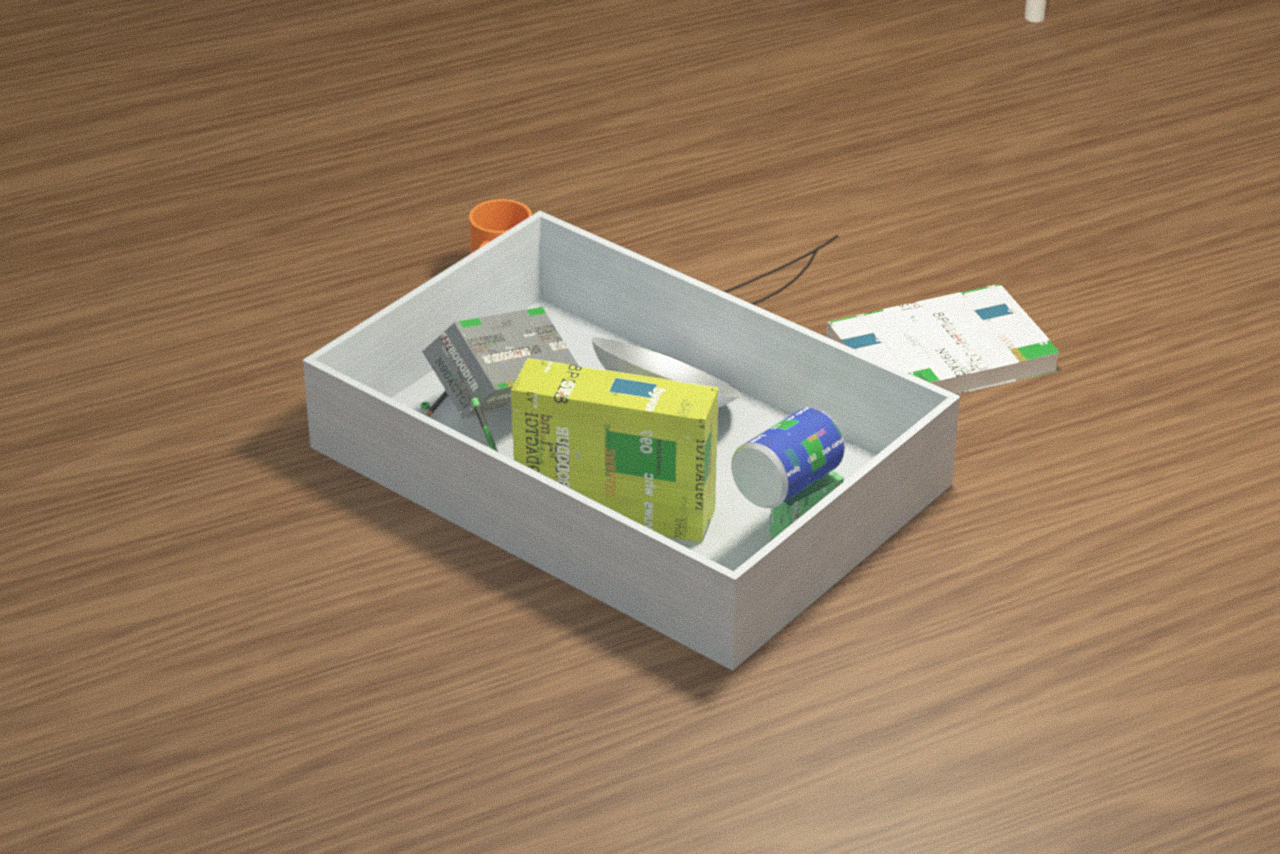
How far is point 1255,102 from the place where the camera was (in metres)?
3.719

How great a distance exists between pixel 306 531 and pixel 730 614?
0.509 metres

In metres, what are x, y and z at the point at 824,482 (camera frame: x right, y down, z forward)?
(0.197, 0.059, 2.916)

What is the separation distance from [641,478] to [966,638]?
38.4 centimetres

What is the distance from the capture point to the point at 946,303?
10.743 ft

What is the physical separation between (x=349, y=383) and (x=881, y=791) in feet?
2.490

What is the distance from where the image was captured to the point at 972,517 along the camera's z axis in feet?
9.796

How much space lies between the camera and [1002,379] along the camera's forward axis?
3185mm

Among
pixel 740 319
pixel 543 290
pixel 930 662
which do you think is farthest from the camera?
pixel 543 290

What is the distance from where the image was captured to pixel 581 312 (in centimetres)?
329.1

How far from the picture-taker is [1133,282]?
3.361 meters

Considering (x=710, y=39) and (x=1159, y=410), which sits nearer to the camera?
(x=1159, y=410)

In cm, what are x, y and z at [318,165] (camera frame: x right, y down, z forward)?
(-42.1, -34.2, 358.2)

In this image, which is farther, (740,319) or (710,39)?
(710,39)

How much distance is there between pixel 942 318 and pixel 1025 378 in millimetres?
128

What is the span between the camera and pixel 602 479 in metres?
2.928

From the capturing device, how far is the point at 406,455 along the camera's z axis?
2.974m

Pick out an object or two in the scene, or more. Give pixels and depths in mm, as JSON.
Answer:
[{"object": "box", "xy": [493, 356], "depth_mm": 3019}]
